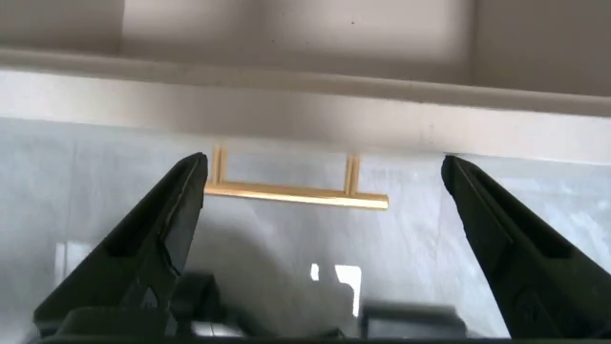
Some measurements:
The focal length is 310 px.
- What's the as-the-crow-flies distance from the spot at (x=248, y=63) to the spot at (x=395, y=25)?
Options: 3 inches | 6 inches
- 6 inches
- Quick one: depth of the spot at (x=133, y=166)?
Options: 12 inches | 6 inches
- 12 inches
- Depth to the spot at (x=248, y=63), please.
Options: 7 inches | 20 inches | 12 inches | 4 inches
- 12 inches
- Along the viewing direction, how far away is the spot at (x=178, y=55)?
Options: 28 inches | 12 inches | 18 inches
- 12 inches
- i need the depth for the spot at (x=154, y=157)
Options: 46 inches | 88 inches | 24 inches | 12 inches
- 12 inches
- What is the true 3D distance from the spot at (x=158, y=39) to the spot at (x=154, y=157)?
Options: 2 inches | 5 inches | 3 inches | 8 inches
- 5 inches
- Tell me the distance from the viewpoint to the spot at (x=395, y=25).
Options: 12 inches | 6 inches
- 12 inches
